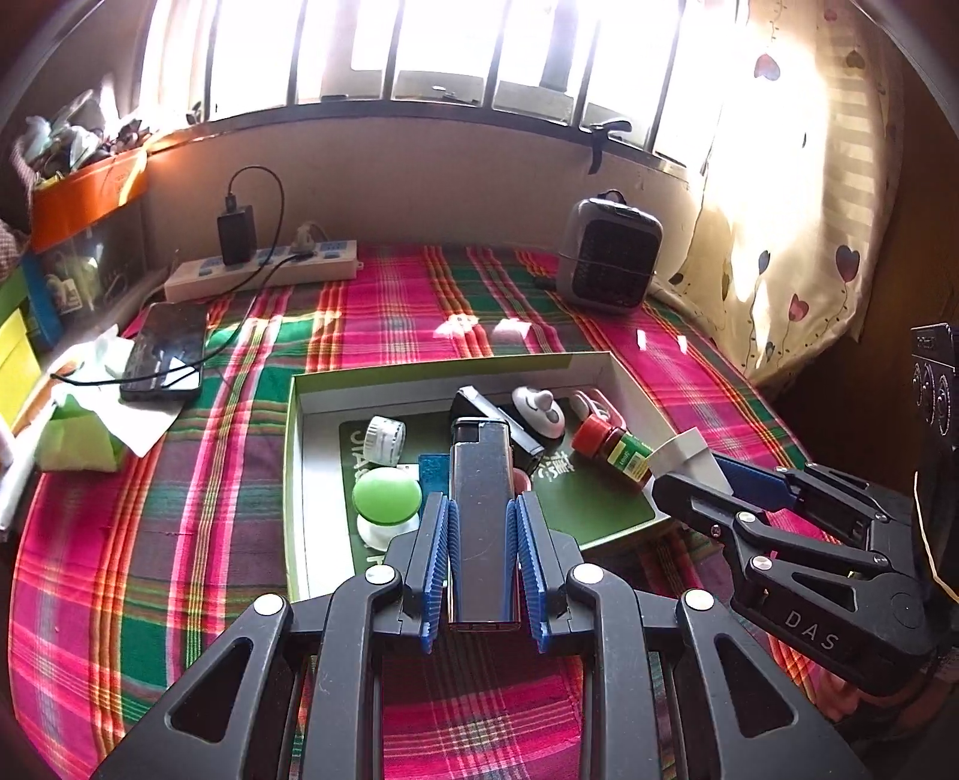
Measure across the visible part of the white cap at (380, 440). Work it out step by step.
Physical size ≈ 2.3 cm
Edge pixels: (364, 437), (403, 446)
Size in pixels = √((403 − 364)² + (446 − 437)²) = 40 px
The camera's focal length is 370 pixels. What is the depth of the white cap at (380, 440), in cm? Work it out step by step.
Depth = focal length × physical size ÷ size in pixels = 370 × 2.3 ÷ 40 = 21.3 cm
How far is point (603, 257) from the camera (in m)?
0.376
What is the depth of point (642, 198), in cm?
50.8
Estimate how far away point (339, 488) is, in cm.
20.0
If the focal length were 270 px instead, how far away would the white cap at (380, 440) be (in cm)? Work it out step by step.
Depth = focal length × physical size ÷ size in pixels = 270 × 2.3 ÷ 40 = 15.5 cm
